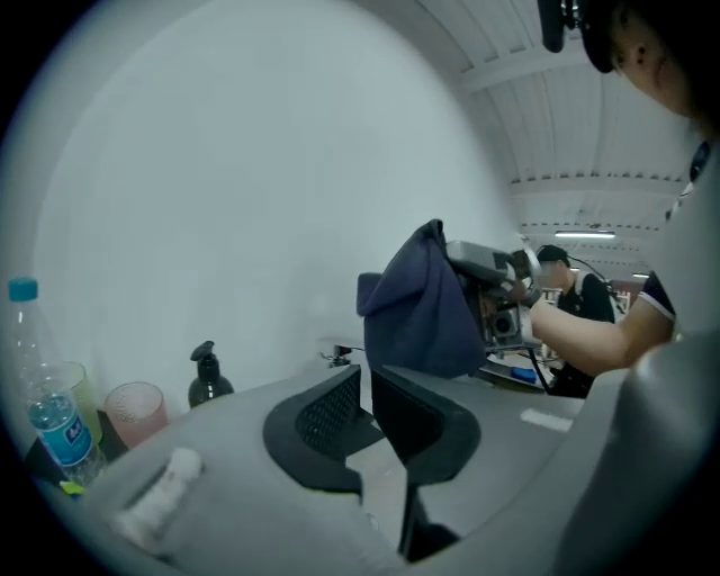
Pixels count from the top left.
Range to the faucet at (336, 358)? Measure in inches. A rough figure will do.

9 in

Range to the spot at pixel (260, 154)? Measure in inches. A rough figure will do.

8 in

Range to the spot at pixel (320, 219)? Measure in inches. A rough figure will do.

11 in

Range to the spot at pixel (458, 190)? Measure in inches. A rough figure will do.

24 in

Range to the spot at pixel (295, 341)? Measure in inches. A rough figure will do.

11 in

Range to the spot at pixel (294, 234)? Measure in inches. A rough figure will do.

10 in

